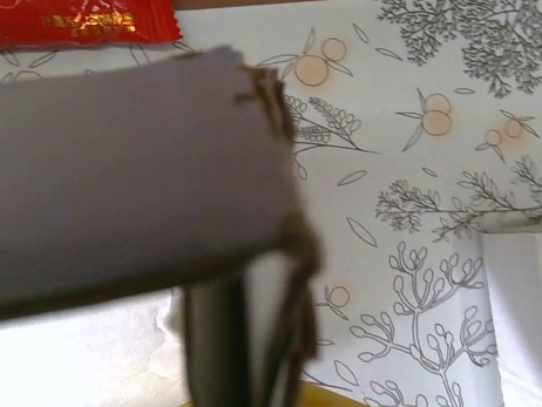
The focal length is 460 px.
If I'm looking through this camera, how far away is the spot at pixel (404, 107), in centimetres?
approximately 16.2 centimetres
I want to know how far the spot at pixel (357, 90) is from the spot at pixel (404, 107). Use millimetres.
approximately 18 millimetres
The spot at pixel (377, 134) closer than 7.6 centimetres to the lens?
no
